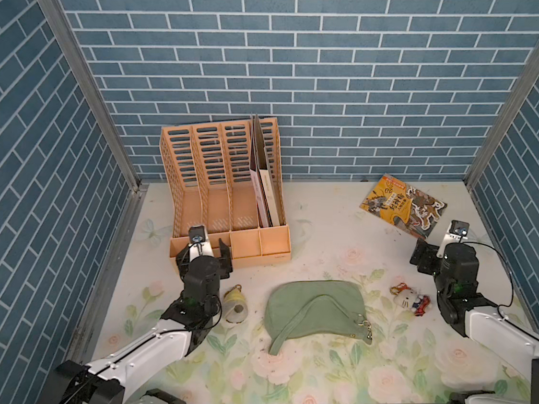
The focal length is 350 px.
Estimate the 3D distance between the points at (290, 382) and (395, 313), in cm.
32.4
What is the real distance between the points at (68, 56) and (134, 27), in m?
0.187
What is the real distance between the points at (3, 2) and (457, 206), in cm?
128.3
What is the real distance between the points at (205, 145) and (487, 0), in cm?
80.8
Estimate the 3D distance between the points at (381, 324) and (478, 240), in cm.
43.5
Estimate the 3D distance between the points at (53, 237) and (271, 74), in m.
0.686
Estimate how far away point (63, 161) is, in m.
0.879
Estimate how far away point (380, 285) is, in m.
0.985
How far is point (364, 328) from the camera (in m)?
0.878
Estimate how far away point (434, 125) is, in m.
1.097
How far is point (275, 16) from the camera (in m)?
0.848
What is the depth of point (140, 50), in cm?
91.4
